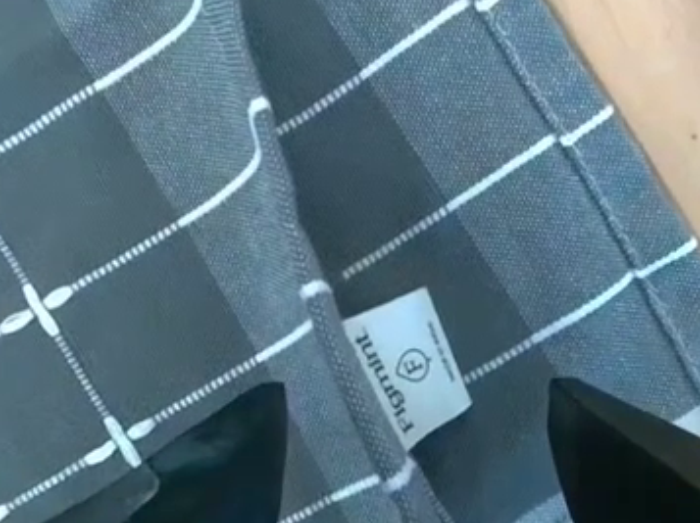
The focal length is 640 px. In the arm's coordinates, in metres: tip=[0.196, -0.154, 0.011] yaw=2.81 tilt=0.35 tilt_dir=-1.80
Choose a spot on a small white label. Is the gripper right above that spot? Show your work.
Small white label: pixel (404, 365)
Where the gripper would land: (416, 403)
Error right in the image: about -0.002 m
Error up in the image: about 0.007 m
Image right, in the arm's axes = (cos(yaw), sin(yaw)) = (cos(2.81), sin(2.81)) = (-0.946, 0.326)
Image up, in the arm's axes = (-sin(yaw), cos(yaw)) = (-0.326, -0.946)
Move = error right * image right + error up * image up = -0.002 * (-0.946, 0.326) + 0.007 * (-0.326, -0.946) = (0.000, -0.007) m
New position = tip + move = (0.196, -0.154) + (0.000, -0.007) = (0.196, -0.161) m
Distance to move = sqrt(0.000^2 + (-0.007)^2) = 0.007 m
Lined up (within 0.02 m)? 0.007 < 0.02, so yes
